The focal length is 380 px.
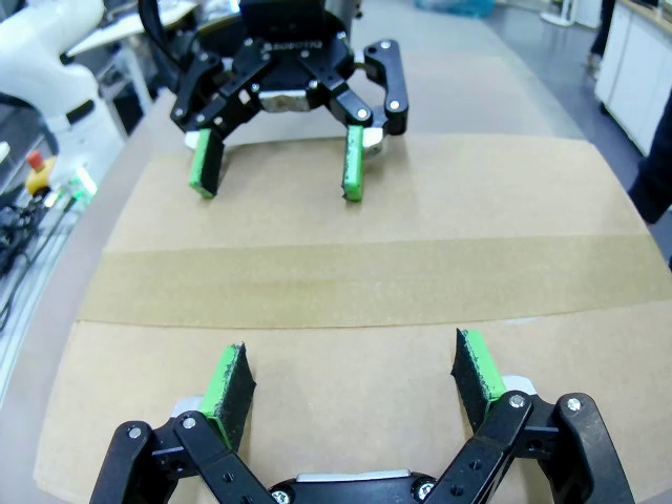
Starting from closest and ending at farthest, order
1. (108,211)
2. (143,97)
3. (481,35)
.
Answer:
(108,211), (143,97), (481,35)

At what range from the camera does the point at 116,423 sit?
12.8 cm

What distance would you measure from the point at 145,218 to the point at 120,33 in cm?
159.1

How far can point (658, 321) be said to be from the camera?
0.14m

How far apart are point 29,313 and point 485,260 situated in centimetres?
63.7

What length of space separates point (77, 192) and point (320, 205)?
56.2cm

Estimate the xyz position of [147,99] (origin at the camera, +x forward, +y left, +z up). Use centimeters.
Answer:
(157.0, 90.9, 77.4)

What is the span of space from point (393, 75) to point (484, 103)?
1.109 feet

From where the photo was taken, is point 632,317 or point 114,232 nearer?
point 632,317

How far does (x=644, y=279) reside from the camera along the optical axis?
6.13 inches

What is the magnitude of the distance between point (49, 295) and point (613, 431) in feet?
1.52

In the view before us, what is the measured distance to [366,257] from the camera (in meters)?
0.19

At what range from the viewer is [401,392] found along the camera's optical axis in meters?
0.14

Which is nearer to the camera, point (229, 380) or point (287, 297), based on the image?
point (229, 380)

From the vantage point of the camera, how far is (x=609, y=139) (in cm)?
176.8

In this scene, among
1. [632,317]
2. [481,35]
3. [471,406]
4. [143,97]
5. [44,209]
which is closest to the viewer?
[471,406]

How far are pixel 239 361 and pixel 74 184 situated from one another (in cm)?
61.9

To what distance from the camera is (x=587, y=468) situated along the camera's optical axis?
6.3cm

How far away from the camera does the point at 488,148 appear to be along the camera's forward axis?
24.0cm

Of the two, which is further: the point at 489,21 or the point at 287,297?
the point at 489,21

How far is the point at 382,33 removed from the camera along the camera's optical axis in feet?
8.51

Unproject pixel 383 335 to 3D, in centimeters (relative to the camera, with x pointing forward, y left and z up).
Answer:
(16.3, -2.0, -3.3)

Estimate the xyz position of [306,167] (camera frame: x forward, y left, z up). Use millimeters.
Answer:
(240, 20, 60)
